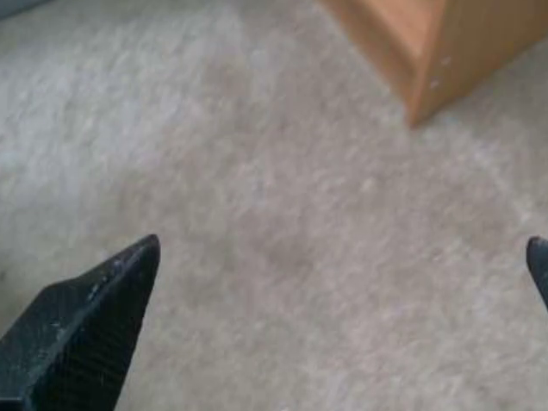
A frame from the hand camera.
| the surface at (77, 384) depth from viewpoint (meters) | 0.085 |
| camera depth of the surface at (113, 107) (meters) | 0.505 |
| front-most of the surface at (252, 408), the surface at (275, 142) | surface at (252, 408) |
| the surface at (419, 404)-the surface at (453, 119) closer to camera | surface at (419, 404) |
